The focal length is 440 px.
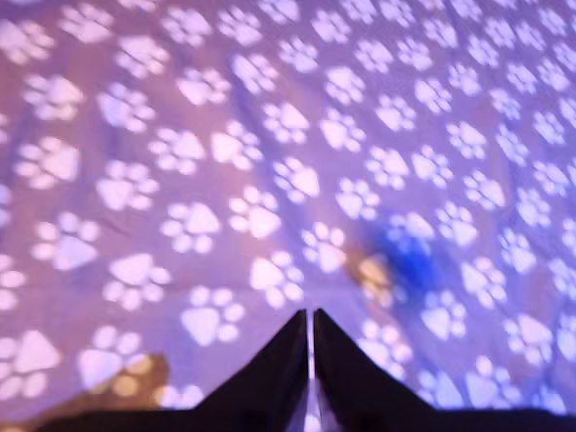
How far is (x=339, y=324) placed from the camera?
258mm

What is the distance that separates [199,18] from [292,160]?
5.06 inches

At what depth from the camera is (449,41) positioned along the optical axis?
1.285 feet

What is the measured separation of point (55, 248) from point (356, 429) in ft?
0.698

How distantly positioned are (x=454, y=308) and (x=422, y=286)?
0.024 m

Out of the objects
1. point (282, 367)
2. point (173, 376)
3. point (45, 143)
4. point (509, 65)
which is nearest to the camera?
point (282, 367)

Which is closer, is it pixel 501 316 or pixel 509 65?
pixel 501 316

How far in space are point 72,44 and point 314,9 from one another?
7.27 inches

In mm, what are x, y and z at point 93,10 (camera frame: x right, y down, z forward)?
(-130, -138, 300)

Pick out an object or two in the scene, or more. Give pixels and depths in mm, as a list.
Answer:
- paw-print cloth (172, 134): 279 mm
- blue coffee capsule (413, 264): 288 mm

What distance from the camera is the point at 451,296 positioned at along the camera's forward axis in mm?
285

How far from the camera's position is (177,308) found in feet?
0.778

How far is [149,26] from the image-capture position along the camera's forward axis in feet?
1.011

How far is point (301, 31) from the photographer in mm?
347

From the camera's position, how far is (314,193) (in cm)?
29.0

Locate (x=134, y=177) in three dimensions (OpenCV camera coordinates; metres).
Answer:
(-0.090, -0.023, 0.261)

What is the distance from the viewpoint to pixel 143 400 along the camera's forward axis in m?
0.215

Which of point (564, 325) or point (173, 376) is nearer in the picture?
point (173, 376)
